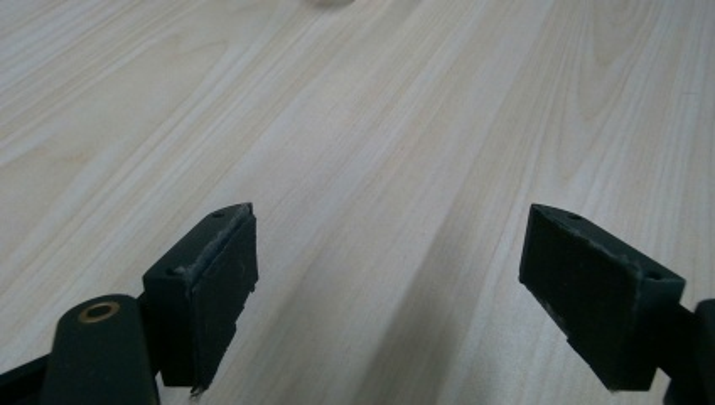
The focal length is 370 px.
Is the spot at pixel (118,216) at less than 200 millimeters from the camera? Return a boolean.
True
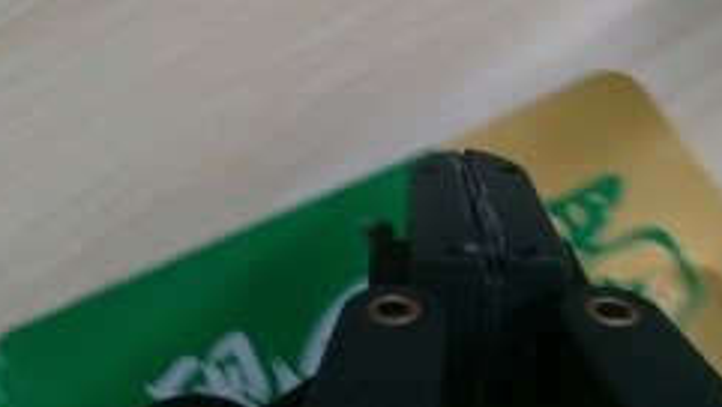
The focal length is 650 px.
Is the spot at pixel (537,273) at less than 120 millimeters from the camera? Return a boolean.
True
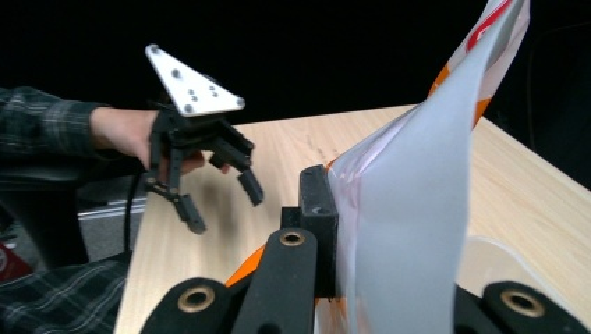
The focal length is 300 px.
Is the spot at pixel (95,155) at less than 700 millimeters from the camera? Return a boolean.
True
